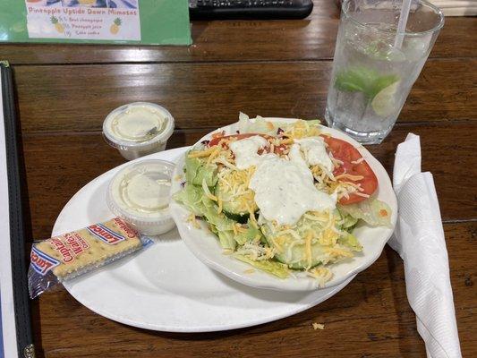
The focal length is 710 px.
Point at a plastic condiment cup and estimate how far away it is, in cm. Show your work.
Location: (143, 196)
Opposite edges: (139, 162), (149, 234)
Apparent size = √((149 − 139)² + (234 − 162)²) = 73 px
Real size ≈ 6.5 cm
Distance = focal length × real size ÷ apparent size = 710 × 6.5 ÷ 73 = 63.2 cm
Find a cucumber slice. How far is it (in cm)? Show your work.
Location: (293, 246)
Opposite edges: (268, 245), (340, 227)
Apparent size = √((340 − 268)² + (245 − 227)²) = 74 px
Real size ≈ 5.7 cm
Distance = focal length × real size ÷ apparent size = 710 × 5.7 ÷ 74 = 54.7 cm
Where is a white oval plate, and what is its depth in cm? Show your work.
Location: (170, 279)
Opposite edges: (52, 234), (299, 311)
Apparent size = √((299 − 52)² + (311 − 234)²) = 259 px
Real size ≈ 20.9 cm
Distance = focal length × real size ÷ apparent size = 710 × 20.9 ÷ 259 = 57.3 cm
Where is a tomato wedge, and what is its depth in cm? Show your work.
Location: (247, 135)
Opposite edges: (212, 138), (285, 146)
Apparent size = √((285 − 212)² + (146 − 138)²) = 73 px
Real size ≈ 6.5 cm
Distance = focal length × real size ÷ apparent size = 710 × 6.5 ÷ 73 = 63.2 cm
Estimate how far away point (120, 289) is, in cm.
57.4
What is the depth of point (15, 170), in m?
0.667
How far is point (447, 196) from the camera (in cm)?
68.3
